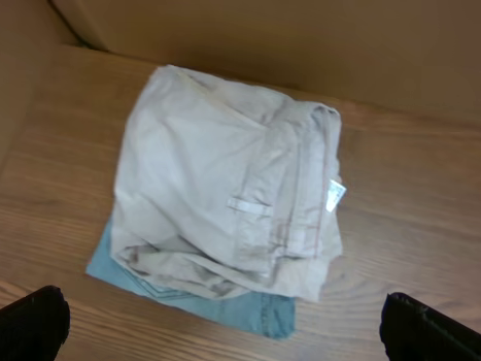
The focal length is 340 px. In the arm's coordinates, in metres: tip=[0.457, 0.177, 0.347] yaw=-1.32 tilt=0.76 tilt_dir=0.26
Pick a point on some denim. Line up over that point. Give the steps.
Denim: at (204, 297)
Going straight down, the gripper lands at: (226, 296)
Offset right in the picture ≈ -0.026 m
Offset up in the picture ≈ -0.002 m
Picture right, in the arm's axes = (cos(yaw), sin(yaw)) = (cos(-1.32), sin(-1.32)) = (0.248, -0.969)
Picture up, in the arm's axes = (-sin(yaw), cos(yaw)) = (0.969, 0.248)
Move = offset right × picture right + offset up × picture up = -0.026 × (0.248, -0.969) + (-0.002) × (0.969, 0.248) = (-0.008, 0.025) m
Target = tip + move = (0.457, 0.177) + (-0.008, 0.025) = (0.449, 0.202) m
Length of the move = √((-0.008)² + 0.025²) = 0.026 m
Lined up before the move (within 0.02 m)? 0.026 ≥ 0.02, so no
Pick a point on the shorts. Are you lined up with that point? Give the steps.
Shorts: at (224, 196)
Going straight down, the gripper lands at: (226, 296)
Offset right in the picture ≈ -0.004 m
Offset up in the picture ≈ 0.114 m
Picture right, in the arm's axes = (cos(yaw), sin(yaw)) = (cos(-1.32), sin(-1.32)) = (0.248, -0.969)
Picture up, in the arm's axes = (-sin(yaw), cos(yaw)) = (0.969, 0.248)
Move = offset right × picture right + offset up × picture up = -0.004 × (0.248, -0.969) + 0.114 × (0.969, 0.248) = (0.109, 0.032) m
Target = tip + move = (0.457, 0.177) + (0.109, 0.032) = (0.566, 0.209) m
Length of the move = √(0.109² + 0.032²) = 0.114 m
Lined up (within 0.02 m)? 0.114 ≥ 0.02, so no
